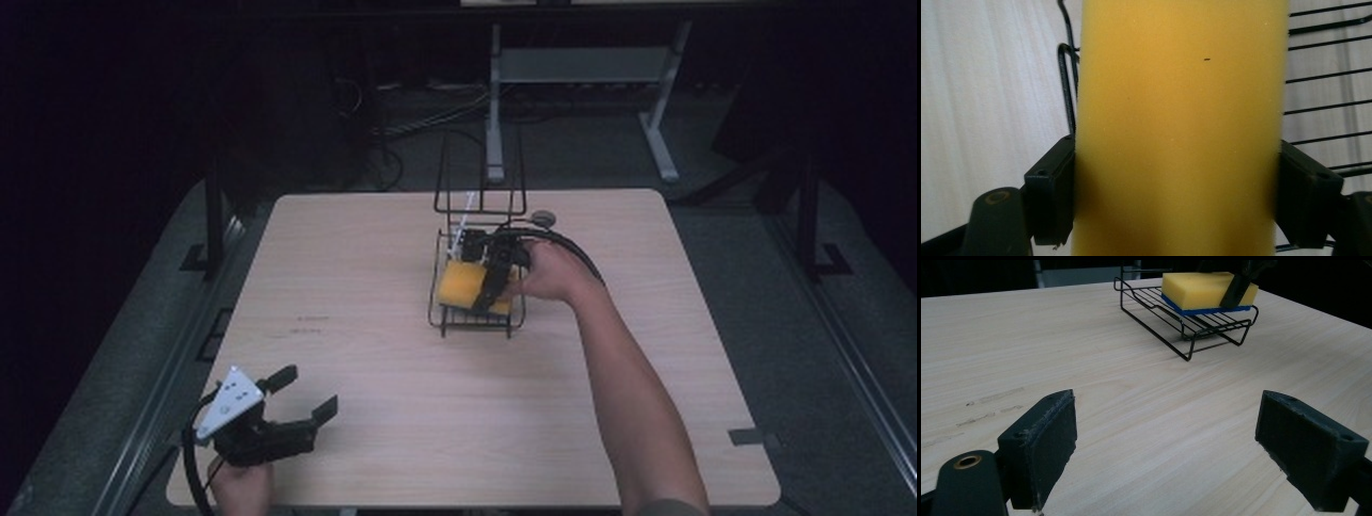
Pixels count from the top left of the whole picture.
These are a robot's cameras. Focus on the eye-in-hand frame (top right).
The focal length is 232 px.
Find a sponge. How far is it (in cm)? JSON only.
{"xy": [1180, 128], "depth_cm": 6.3}
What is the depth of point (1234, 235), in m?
0.07
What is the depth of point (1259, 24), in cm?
6.3
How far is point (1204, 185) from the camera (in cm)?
6.4
